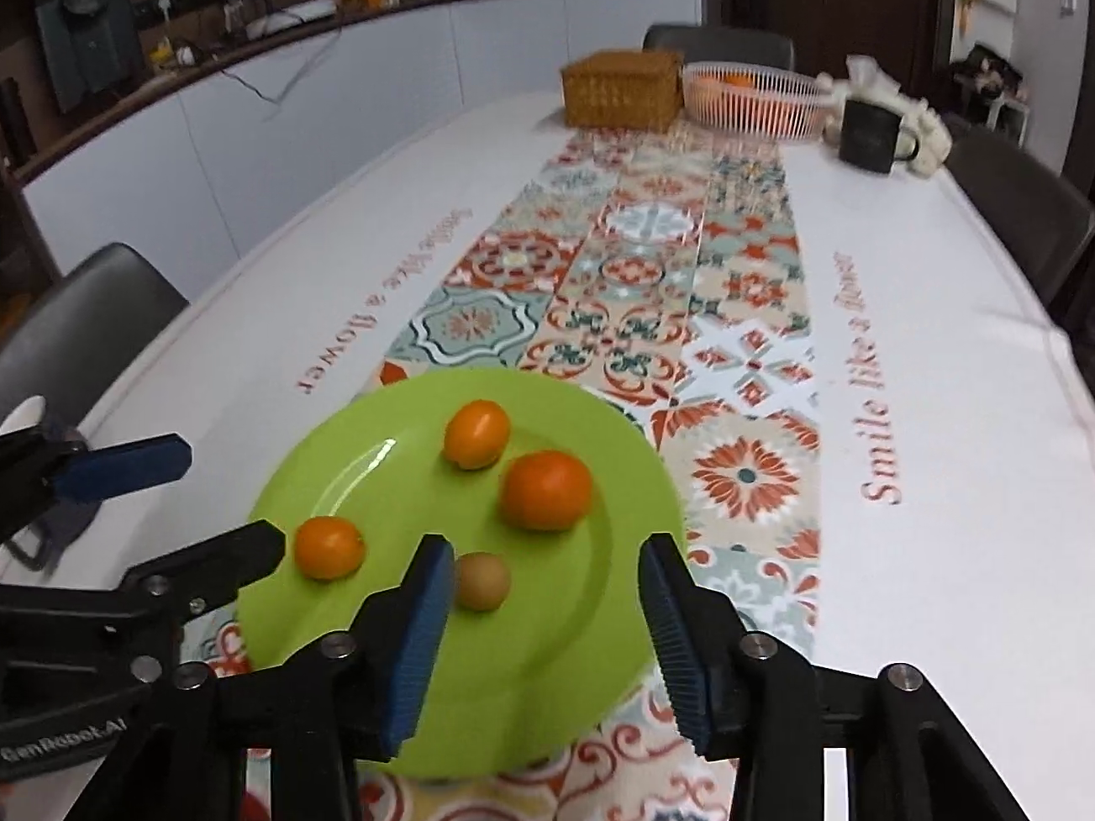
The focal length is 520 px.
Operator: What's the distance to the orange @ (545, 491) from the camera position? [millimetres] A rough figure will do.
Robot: 223 mm
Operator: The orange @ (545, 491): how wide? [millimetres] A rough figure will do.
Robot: 40 mm
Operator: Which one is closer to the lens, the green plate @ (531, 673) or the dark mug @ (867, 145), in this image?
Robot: the green plate
